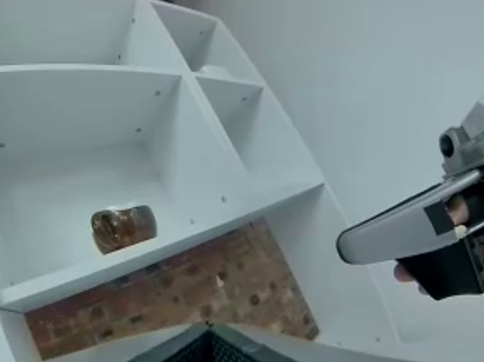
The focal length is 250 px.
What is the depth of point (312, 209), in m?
0.675
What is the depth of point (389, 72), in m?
0.672
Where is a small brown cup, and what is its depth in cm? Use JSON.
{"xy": [124, 227], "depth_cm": 34.8}
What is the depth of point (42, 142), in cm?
46.4
